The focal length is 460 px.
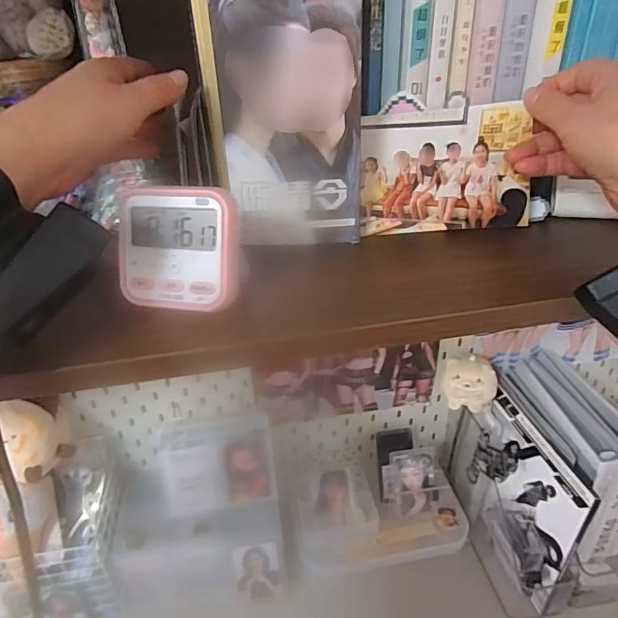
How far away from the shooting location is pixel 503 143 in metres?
0.329

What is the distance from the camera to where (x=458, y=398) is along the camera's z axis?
60.8 cm

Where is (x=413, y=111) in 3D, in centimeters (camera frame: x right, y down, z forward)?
(7.5, -14.6, 33.3)

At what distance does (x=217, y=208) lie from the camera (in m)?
0.250

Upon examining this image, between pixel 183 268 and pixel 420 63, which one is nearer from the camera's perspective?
pixel 183 268

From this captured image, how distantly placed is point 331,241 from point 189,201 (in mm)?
123

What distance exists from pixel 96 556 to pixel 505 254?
0.570m

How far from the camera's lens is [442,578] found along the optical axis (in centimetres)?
61.6

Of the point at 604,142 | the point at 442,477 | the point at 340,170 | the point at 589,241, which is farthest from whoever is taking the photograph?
the point at 442,477

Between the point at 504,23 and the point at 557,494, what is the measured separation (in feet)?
1.563

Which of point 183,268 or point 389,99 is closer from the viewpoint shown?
point 183,268

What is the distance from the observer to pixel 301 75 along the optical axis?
0.285 meters

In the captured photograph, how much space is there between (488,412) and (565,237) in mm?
324

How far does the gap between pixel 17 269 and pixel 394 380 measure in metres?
0.515

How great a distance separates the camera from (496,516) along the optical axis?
0.622m

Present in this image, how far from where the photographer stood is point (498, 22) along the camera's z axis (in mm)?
316

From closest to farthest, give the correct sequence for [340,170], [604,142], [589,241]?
[604,142], [340,170], [589,241]

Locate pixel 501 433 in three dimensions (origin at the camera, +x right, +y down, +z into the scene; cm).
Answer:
(24.4, 15.7, 60.8)

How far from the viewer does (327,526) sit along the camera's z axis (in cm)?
62.2

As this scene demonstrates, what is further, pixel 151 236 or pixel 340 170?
pixel 340 170

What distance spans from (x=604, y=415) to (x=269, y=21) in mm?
568

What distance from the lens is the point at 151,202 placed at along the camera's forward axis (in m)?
0.261

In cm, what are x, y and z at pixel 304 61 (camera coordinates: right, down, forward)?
(-0.3, -15.7, 28.1)
